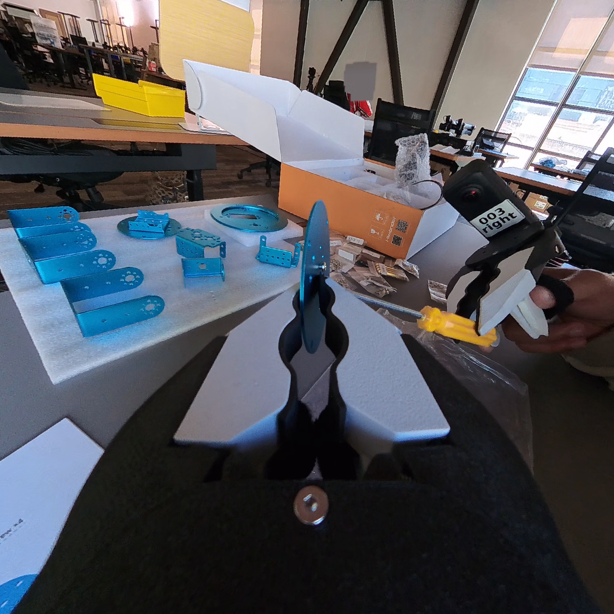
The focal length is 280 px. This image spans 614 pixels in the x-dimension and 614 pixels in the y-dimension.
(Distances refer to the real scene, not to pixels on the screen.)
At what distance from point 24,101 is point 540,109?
6539 millimetres

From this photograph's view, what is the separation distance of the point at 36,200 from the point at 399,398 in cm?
287.8

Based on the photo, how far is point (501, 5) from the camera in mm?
4374

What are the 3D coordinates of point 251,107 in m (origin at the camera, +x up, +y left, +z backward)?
(0.369, 0.102, -0.529)

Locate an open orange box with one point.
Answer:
(345, 204)

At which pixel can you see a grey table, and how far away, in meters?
(14, 390), 0.203 meters

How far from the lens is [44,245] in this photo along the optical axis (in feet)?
1.031

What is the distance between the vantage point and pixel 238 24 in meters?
0.997

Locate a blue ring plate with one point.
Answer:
[249,218]

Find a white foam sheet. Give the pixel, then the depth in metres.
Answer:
[54, 335], 0.240 metres

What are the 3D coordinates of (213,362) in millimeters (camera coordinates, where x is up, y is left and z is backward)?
(-17, 28, -85)

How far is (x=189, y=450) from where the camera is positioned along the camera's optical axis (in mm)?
63

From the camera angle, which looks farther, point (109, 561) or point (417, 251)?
point (417, 251)

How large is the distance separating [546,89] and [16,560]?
690.5 centimetres

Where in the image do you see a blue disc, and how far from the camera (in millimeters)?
(314, 262), 130 millimeters

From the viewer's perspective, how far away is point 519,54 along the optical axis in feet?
14.551

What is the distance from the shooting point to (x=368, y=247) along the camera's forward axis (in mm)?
491

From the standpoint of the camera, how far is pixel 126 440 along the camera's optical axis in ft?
0.213

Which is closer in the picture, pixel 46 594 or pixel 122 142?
pixel 46 594

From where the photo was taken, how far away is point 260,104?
20.18 inches

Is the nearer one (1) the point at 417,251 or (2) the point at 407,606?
(2) the point at 407,606

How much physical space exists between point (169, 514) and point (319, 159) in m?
0.707
